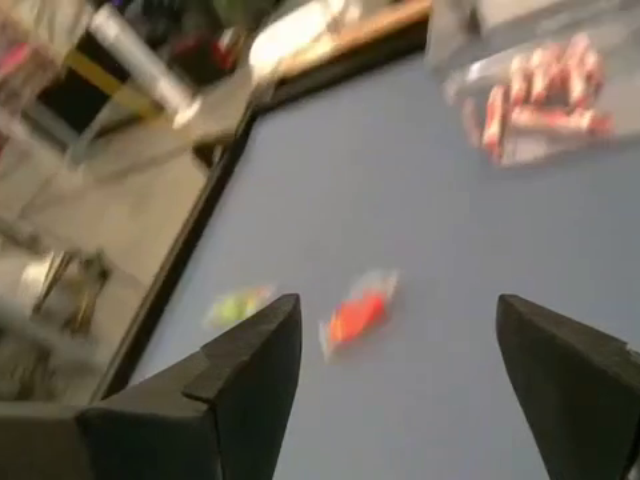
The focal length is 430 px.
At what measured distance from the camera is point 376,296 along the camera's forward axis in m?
0.315

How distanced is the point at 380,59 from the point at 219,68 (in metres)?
3.684

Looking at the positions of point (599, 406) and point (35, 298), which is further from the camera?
point (35, 298)

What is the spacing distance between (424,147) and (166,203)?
115.49 inches

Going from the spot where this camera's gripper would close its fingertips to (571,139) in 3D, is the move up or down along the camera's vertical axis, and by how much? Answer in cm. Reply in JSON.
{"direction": "up", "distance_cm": 9.4}

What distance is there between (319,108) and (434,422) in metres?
0.452

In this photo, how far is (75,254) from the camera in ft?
9.533

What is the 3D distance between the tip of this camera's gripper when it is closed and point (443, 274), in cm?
20.1

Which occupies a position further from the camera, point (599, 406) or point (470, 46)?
point (470, 46)

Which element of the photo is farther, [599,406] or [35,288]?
[35,288]

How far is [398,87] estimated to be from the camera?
50.1cm

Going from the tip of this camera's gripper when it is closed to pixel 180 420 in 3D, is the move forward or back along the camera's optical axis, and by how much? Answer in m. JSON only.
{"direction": "back", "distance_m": 0.055}

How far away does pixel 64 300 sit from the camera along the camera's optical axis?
2832 millimetres

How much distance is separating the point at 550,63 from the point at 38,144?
391.6 cm

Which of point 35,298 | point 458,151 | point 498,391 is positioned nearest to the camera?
point 498,391

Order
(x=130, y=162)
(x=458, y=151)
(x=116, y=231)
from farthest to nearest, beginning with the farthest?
(x=130, y=162), (x=116, y=231), (x=458, y=151)

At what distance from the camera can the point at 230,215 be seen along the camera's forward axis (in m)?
0.540

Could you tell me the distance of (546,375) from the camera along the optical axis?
8.1cm

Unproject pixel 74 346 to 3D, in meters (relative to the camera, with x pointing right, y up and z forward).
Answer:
(-1.100, -0.480, 2.060)

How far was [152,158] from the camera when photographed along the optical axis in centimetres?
389.7

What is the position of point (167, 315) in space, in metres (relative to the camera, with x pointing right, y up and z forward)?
(-0.161, -0.081, 0.480)

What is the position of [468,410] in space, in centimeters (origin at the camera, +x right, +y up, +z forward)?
(8.3, -9.4, 23.1)

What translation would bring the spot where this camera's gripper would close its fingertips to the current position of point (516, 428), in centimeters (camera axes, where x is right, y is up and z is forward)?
(7.9, -7.7, 10.3)

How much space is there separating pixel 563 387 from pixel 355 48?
1.983 ft

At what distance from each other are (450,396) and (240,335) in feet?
0.647

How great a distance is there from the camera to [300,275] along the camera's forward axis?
1.283 feet

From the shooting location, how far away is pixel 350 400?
0.280m
